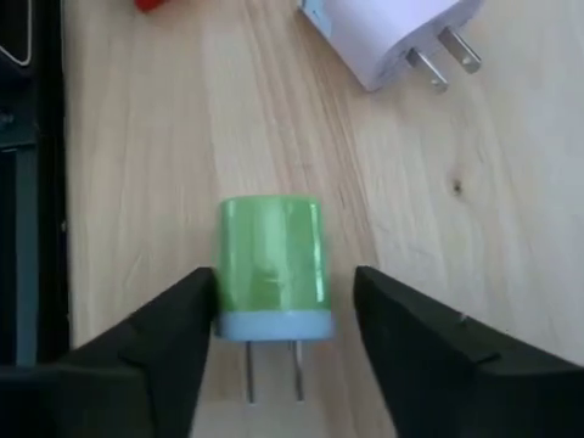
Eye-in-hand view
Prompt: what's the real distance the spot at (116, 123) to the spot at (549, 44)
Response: 15.2 centimeters

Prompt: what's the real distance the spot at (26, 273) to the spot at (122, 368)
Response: 8.4 centimeters

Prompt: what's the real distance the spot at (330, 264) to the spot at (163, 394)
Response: 7.1 centimeters

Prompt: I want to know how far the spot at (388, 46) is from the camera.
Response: 11.2 centimeters

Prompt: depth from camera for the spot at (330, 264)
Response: 12.5 centimeters

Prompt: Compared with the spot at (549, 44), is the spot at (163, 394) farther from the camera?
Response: No

